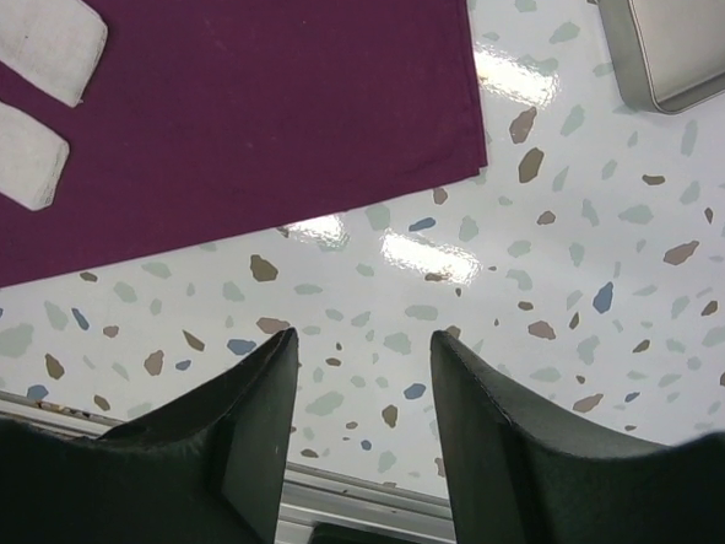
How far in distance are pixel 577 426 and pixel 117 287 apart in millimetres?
291

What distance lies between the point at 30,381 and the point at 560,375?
1.185 ft

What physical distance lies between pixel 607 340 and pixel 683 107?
150 mm

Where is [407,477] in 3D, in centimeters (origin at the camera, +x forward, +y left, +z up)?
(36.0, -3.4, -15.5)

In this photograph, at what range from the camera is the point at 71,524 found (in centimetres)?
4.2

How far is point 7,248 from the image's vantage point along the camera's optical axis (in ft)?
0.937

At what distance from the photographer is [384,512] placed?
14.67 inches

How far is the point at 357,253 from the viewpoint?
0.967 ft

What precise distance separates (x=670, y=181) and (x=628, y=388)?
14.7 cm

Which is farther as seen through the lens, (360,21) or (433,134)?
(433,134)

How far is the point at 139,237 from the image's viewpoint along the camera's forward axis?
285 millimetres

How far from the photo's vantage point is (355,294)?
304 mm

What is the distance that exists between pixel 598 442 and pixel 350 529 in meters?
0.358

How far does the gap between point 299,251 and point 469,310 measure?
0.114 metres

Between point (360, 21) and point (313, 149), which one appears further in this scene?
point (313, 149)

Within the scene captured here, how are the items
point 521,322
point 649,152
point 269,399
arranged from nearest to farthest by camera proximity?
point 269,399
point 649,152
point 521,322

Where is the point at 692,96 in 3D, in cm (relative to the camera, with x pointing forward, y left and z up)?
(25.8, -17.8, 9.5)

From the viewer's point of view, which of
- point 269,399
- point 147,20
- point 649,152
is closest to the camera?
point 269,399

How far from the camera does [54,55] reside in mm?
247

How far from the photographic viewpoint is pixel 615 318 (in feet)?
1.033

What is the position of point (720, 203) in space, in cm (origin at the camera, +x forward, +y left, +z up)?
(28.8, -21.7, 4.2)

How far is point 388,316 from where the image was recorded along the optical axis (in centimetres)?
31.1
